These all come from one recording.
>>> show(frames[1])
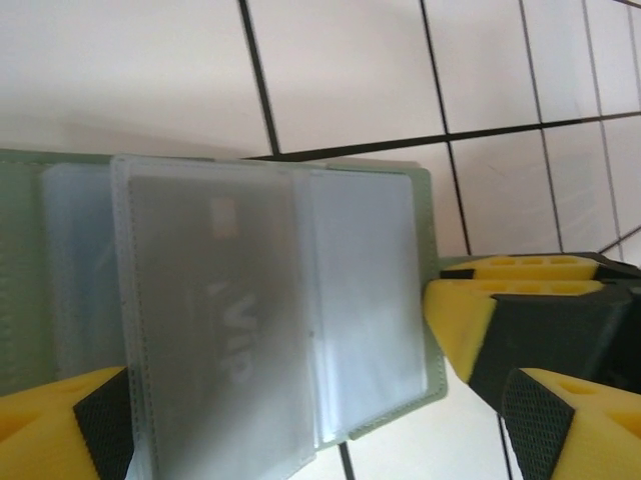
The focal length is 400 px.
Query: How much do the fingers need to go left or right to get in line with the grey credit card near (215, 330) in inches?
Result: 1.2 to the left
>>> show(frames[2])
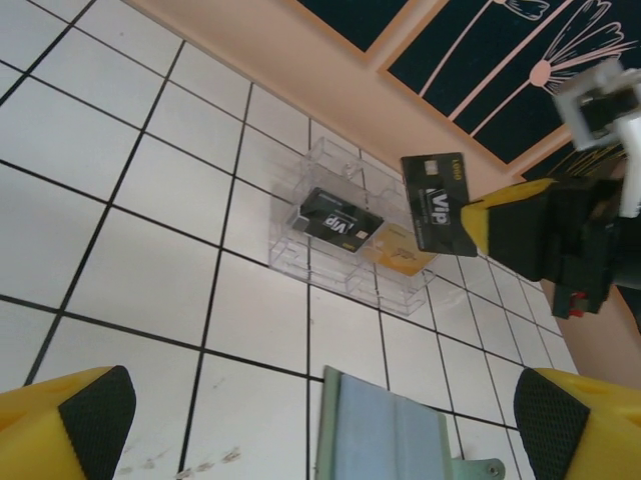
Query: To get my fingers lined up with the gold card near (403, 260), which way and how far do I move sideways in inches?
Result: 3.7 to the right
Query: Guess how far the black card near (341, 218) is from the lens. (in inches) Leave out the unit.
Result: 15.9
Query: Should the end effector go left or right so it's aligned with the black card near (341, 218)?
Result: right
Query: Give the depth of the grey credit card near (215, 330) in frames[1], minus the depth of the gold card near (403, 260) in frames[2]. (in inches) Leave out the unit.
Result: -13.7
